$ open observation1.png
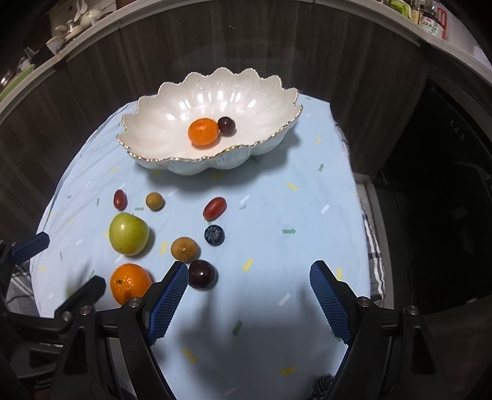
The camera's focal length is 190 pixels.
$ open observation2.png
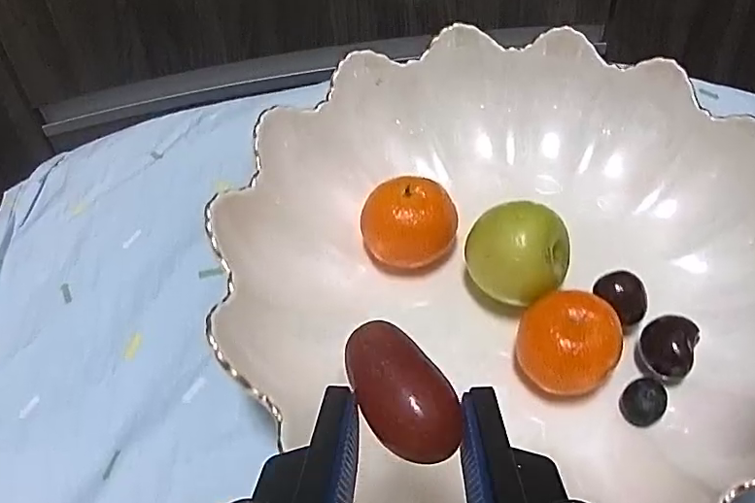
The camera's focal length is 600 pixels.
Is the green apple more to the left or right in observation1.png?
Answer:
left
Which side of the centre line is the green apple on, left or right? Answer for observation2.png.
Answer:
right
